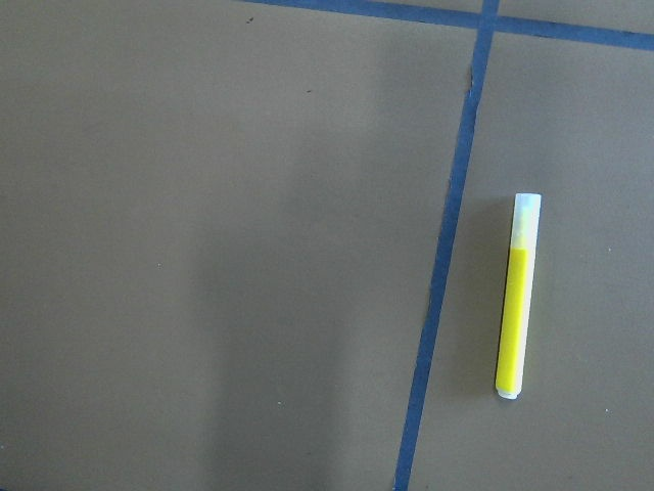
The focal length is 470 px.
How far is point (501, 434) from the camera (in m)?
0.317
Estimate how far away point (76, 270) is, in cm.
35.0
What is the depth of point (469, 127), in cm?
31.4
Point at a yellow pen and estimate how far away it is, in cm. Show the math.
Location: (527, 204)
Edge pixels: (507, 398), (528, 194)
Apparent size = √((528 − 507)² + (398 − 194)²) = 205 px
Actual size ≈ 13.3 cm
Distance = focal length × actual size ÷ apparent size = 470 × 13.3 ÷ 205 = 30.5 cm
